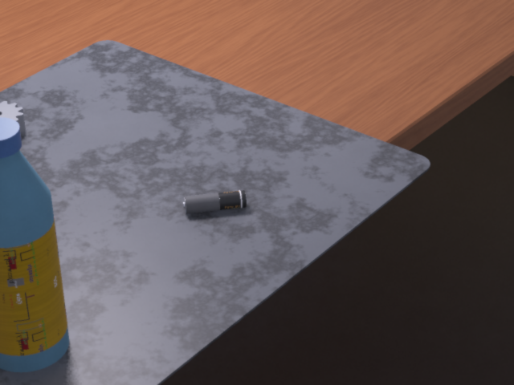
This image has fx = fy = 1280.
the battery @ (214,201) depth (from camera)	104.2 centimeters
range to the spot at (75,250)	100.8 centimeters
deeper of the spot at (505,171) and the spot at (50,220)	the spot at (505,171)
range the spot at (201,184) to the spot at (267,249)	10.9 centimeters
the spot at (499,365) distance from lens	180.2 centimeters
which farther the spot at (201,184) vs the spot at (34,334)	the spot at (201,184)
